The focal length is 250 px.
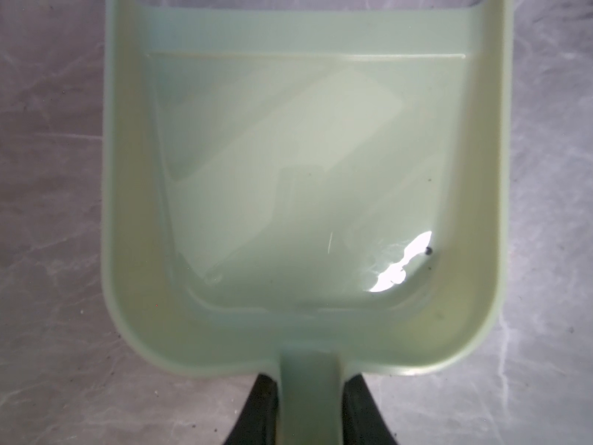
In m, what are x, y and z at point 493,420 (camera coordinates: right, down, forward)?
(0.084, 0.079, 0.103)

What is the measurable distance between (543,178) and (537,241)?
2.3 cm

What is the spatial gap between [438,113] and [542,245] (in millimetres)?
63

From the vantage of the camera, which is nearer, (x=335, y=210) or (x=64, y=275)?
(x=335, y=210)

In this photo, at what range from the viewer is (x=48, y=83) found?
0.116m

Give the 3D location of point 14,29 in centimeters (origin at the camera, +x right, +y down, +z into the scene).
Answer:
(-12.4, -8.0, 11.5)

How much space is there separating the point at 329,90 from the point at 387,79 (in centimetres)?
2.1

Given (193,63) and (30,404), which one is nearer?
(193,63)

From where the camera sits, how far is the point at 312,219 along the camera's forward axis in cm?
9.5

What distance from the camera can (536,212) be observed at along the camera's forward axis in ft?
0.294

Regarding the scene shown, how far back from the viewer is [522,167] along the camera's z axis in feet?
0.289

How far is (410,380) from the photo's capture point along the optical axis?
0.350 feet

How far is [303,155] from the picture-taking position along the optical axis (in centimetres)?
9.2

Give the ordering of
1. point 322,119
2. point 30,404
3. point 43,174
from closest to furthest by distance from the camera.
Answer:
point 322,119 < point 43,174 < point 30,404

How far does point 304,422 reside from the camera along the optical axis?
74mm

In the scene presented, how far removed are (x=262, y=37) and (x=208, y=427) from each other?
6.49 inches

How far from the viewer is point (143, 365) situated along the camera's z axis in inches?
5.06

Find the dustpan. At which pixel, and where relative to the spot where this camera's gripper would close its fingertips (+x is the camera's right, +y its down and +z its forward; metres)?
[301, 173], offset (-0.003, -0.066, -0.002)
